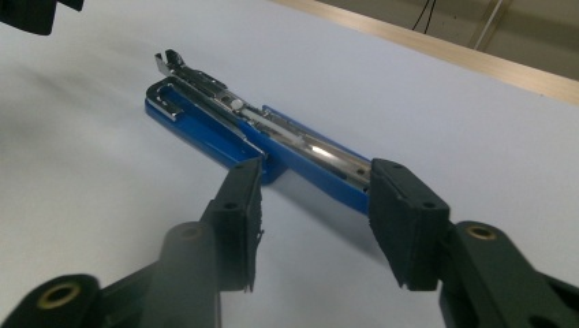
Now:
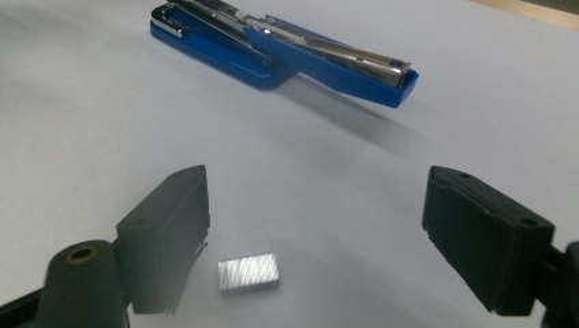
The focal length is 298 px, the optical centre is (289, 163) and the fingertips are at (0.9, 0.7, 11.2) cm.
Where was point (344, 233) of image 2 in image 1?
out of view
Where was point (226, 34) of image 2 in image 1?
[219, 123]
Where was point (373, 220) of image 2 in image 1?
out of view
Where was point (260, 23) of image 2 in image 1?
[255, 116]
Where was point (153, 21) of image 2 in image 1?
[148, 100]
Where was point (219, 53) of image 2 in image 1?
[212, 141]
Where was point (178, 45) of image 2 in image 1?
[171, 127]
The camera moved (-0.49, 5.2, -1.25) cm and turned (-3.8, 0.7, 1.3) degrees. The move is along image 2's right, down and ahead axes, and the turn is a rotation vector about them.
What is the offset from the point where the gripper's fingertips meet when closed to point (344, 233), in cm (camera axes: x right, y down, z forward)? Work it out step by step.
In image 1: out of view, so can't triangulate
Estimated depth: about 14.1 cm
Right of the camera = (x - centre x) * depth / focal length = (344 - 289) * 14.1 / 298 = 2.6 cm
Down from the camera = (y - centre y) * depth / focal length = (233 - 163) * 14.1 / 298 = 3.3 cm
Offset = (right, down, depth) - fingertips = (2.6, 3.3, 14.1) - (0.9, 0.7, 11.2) = (1.7, 2.6, 2.9) cm
Between the fingers? no
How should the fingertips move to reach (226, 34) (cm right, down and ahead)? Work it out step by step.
In image 1: (219, 123)
Lens distortion: small
Corrected for the turn = (219, 123) rotated by (3.8, -0.7, -1.3) degrees = (213, 104)
Disparity in y = 104 - 34 = 70 px
Pixels from centre = 104 - 163 = -59 px
Depth = (focal length * move down - pixels from centre * move ahead) / disparity = (298 * 5.2 - (-59) * (-1.25)) / 70 = (1549.6 - 73.75) / 70 = 1475.85 / 70 = 21.1 cm
Right of the camera = (x - centre x) * depth / focal length = (226 - 289) * 21.1 / 298 = -4.5 cm
Down from the camera = (y - centre y) * depth / focal length = (34 - 163) * 21.1 / 298 = -9.1 cm
Offset = (right, down, depth) - fingertips = (-4.5, -9.1, 21.1) - (0.9, 0.7, 11.2) = (-5.4, -9.8, 9.9) cm
Between the fingers? no
